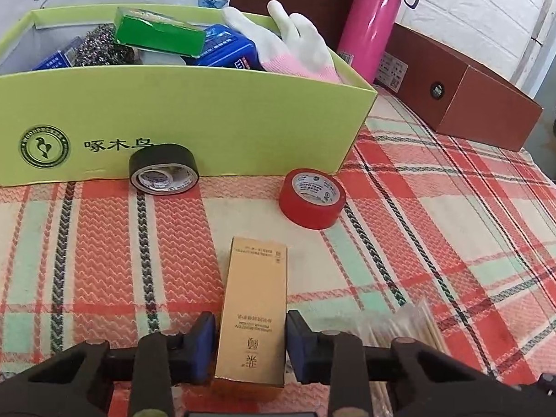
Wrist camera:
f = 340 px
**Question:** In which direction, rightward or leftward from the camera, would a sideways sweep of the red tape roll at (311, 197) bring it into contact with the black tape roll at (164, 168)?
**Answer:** leftward

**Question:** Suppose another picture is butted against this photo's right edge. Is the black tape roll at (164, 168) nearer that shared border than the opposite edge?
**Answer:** no

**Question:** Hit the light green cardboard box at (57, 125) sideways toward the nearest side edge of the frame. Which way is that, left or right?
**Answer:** left

